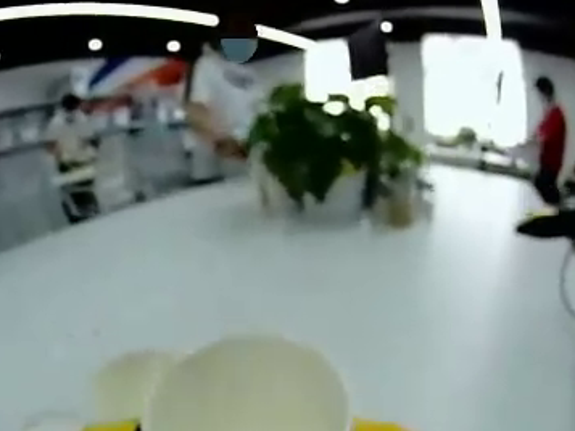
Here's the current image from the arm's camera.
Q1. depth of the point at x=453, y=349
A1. Estimated at 0.309 metres.

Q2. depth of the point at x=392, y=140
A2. Estimated at 0.688 metres.

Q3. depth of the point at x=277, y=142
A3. Estimated at 0.708 metres.

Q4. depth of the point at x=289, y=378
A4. Estimated at 0.116 metres.

